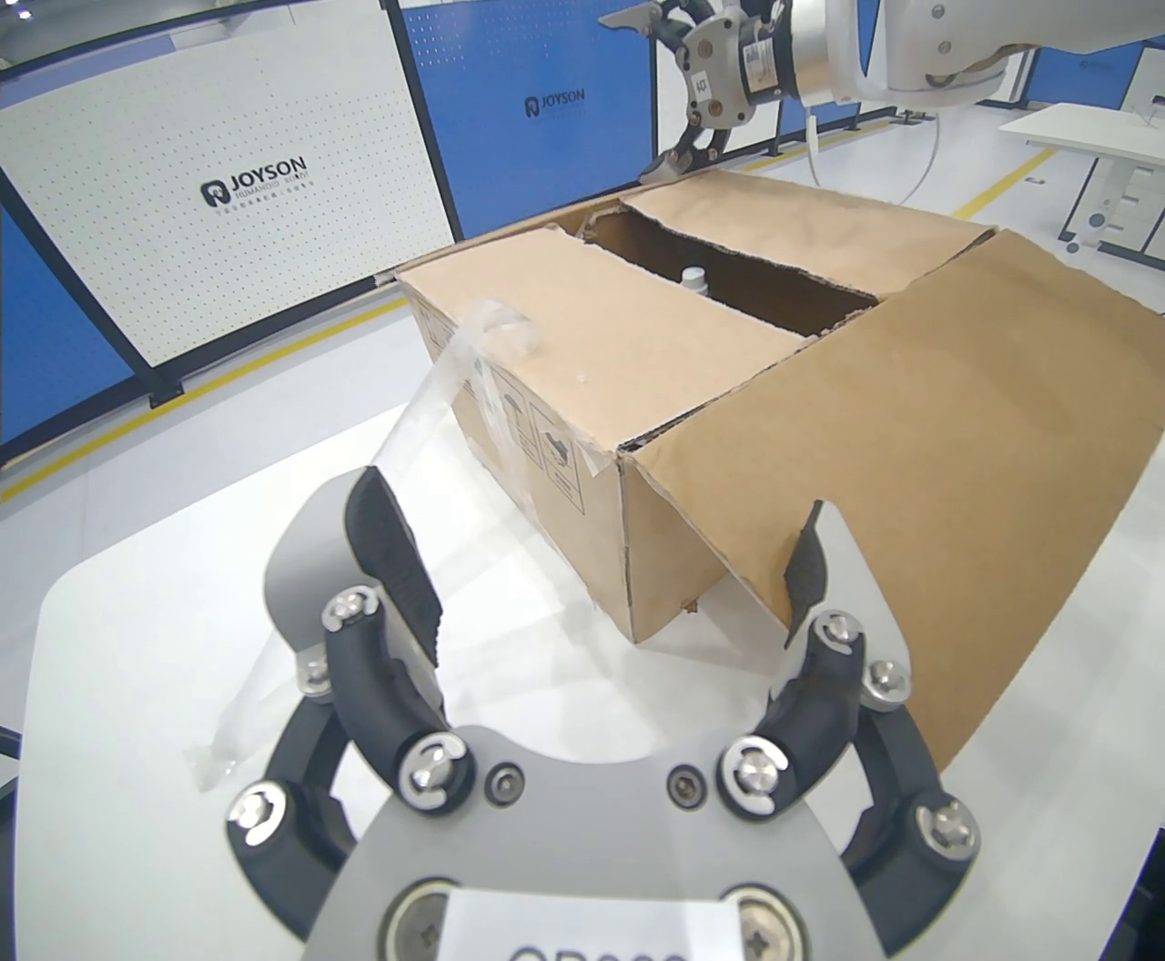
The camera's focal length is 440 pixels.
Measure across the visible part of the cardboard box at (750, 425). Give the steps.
Real size ≈ 31.1 cm
Opposite edges: (673, 615), (844, 196)
Size in pixels = √((844 - 673)² + (615 - 196)²) = 453 px
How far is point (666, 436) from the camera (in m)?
0.143
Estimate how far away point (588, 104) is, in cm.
227.4
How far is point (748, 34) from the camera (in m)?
0.279
